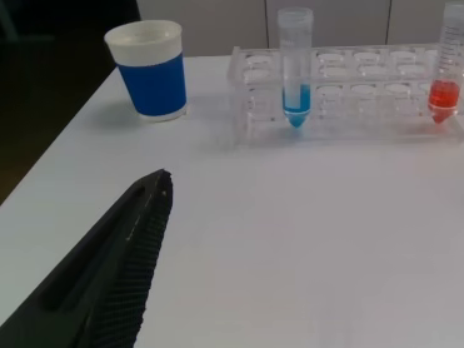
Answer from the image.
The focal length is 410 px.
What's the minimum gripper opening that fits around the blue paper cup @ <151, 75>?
64 mm.
